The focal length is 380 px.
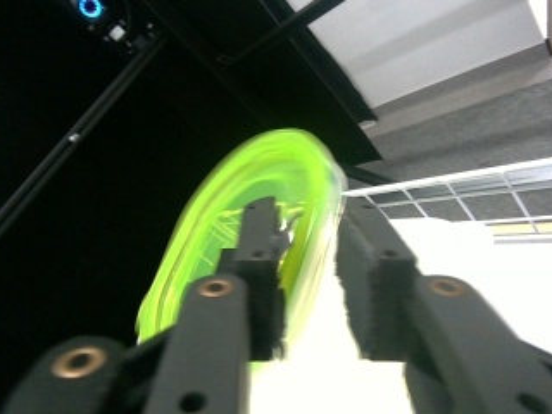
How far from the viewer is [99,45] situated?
120.0 centimetres

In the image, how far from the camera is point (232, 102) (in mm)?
1311

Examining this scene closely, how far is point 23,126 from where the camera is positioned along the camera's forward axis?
1055mm

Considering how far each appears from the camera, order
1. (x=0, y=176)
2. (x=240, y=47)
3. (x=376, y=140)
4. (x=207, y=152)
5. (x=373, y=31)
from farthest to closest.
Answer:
(x=376, y=140) → (x=373, y=31) → (x=207, y=152) → (x=240, y=47) → (x=0, y=176)

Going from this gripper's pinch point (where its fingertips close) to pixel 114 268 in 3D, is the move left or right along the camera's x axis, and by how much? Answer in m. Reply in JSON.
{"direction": "left", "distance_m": 0.488}

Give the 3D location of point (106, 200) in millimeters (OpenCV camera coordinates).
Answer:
(-509, -18, 1121)

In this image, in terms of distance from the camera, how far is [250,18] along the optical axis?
1.142 metres

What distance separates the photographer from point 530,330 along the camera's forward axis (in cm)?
16.8

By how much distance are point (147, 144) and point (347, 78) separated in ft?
3.522

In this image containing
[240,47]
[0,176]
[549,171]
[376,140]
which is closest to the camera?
[549,171]

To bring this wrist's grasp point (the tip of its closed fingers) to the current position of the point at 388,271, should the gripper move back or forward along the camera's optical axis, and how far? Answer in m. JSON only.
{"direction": "back", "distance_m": 0.036}

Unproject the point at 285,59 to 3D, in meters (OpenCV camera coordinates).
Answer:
(0.032, -0.496, 1.257)

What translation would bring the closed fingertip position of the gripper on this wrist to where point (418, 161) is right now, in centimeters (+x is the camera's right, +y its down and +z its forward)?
(57.5, -19.5, 142.5)

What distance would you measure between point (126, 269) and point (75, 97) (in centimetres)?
55.3

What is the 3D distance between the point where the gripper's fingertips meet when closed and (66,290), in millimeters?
1095

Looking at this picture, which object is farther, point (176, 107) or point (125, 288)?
point (176, 107)

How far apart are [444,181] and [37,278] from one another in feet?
3.533

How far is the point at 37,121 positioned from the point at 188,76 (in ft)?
1.581

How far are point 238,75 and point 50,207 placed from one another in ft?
2.443

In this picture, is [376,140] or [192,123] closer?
[192,123]

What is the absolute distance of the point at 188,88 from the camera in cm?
131.3

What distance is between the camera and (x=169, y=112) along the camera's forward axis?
1298mm

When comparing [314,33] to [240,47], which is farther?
[314,33]

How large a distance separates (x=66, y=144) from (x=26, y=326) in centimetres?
49.2

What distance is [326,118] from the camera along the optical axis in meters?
1.398

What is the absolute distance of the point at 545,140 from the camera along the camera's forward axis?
1205mm

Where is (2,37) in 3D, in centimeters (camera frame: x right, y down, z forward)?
(-76.5, -47.6, 103.9)
